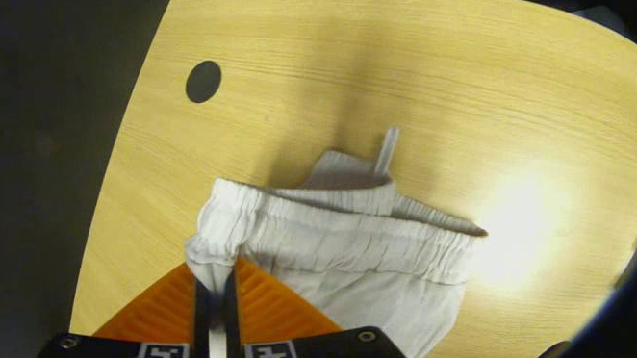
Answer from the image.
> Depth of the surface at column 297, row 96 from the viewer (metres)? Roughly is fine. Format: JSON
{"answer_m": 0.27}
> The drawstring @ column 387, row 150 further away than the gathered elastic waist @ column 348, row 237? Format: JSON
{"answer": true}
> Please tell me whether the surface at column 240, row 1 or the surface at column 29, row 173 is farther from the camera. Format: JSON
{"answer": "surface at column 240, row 1"}
